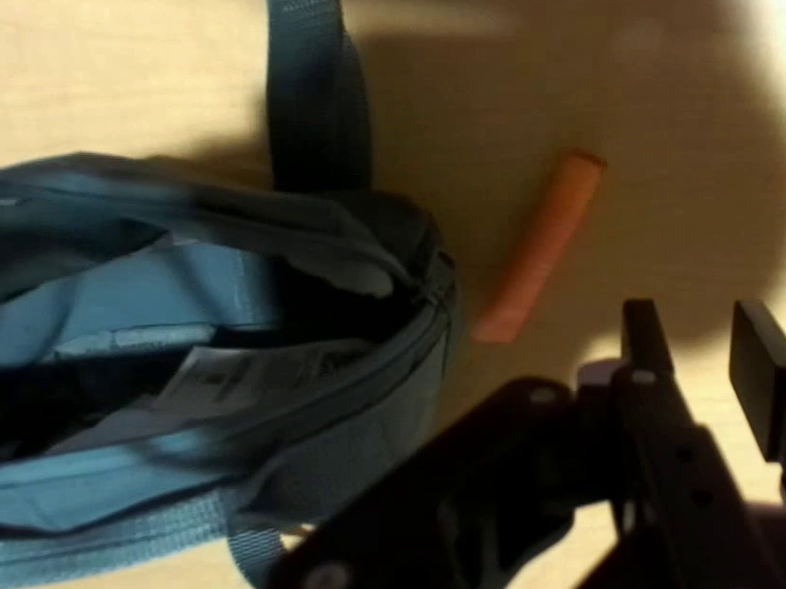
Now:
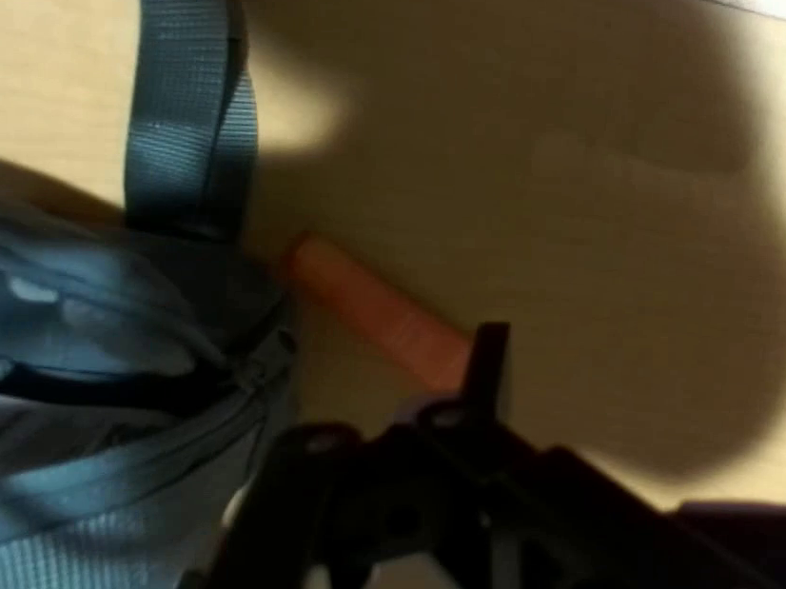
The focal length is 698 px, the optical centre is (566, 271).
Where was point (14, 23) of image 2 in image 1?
[140, 29]
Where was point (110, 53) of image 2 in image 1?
[225, 39]
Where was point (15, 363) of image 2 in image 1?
[216, 326]
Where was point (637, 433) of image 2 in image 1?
[755, 291]
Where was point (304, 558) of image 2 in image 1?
on the gripper
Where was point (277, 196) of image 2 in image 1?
[395, 138]
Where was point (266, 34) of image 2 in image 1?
out of view
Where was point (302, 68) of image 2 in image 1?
[392, 14]
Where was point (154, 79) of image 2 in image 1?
[273, 53]
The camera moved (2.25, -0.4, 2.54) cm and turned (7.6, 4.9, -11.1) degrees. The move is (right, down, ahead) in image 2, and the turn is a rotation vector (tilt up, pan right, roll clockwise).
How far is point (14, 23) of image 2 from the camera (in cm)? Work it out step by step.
Match in image 1: (140, 29)
Lens distortion: small
Corrected for the turn = (140, 29) rotated by (-7.6, -4.9, 11.1) degrees = (123, 36)
Disparity in x = 123 - 14 = 109 px
Pixels from centre = 123 - 566 = -443 px
Depth = (focal length * move right - pixels from centre * move ahead) / disparity = (698 * 2.25 - (-443) * 2.54) / 109 = (1570.5 - (-1125.22)) / 109 = 2695.72 / 109 = 24.7 cm
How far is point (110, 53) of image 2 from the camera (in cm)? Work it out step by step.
Match in image 1: (225, 39)
Lens distortion: small
Corrected for the turn = (225, 39) rotated by (-7.6, -4.9, 11.1) degrees = (207, 64)
Disparity in x = 207 - 110 = 97 px
Pixels from centre = 207 - 566 = -359 px
Depth = (focal length * move right - pixels from centre * move ahead) / disparity = (698 * 2.25 - (-359) * 2.54) / 97 = (1570.5 - (-911.86)) / 97 = 2482.36 / 97 = 25.6 cm
